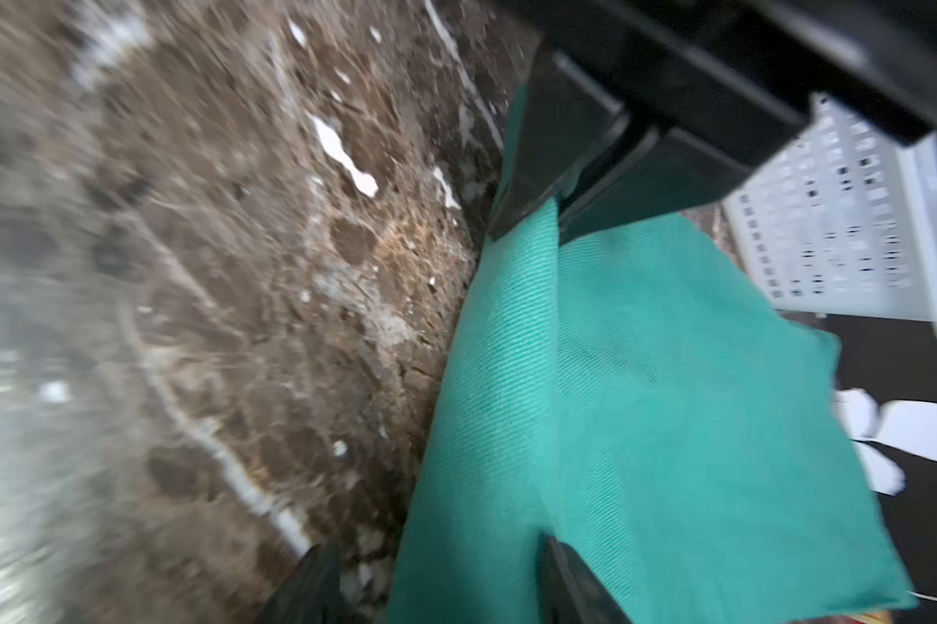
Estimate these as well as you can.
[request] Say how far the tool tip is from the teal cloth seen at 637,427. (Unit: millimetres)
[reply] approx. 128 millimeters
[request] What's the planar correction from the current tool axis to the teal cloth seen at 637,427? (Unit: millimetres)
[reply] right 95 millimeters, down 28 millimeters
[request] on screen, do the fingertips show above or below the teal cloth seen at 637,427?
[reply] below
